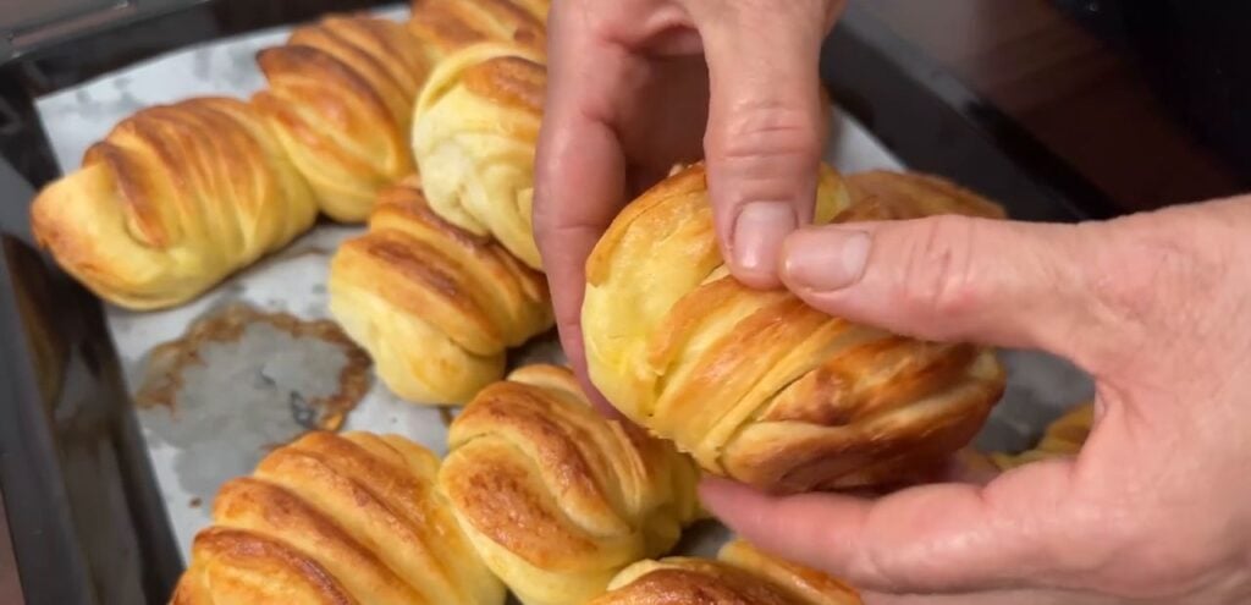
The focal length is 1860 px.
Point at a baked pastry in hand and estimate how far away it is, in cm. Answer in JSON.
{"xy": [773, 353], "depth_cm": 39.2}
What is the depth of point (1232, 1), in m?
0.547
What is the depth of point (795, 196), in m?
0.402
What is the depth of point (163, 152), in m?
0.580
